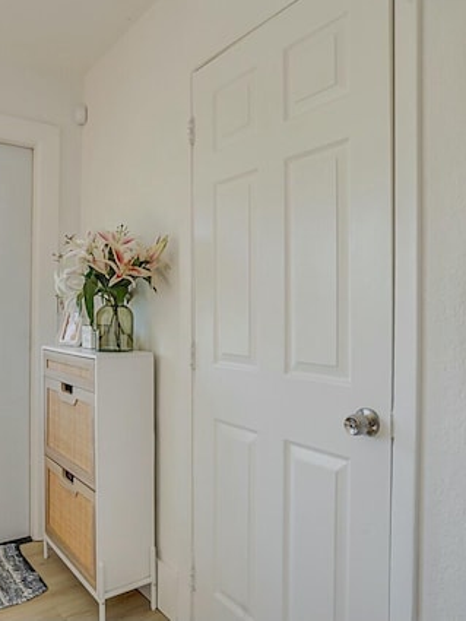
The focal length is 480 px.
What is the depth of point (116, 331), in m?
2.014
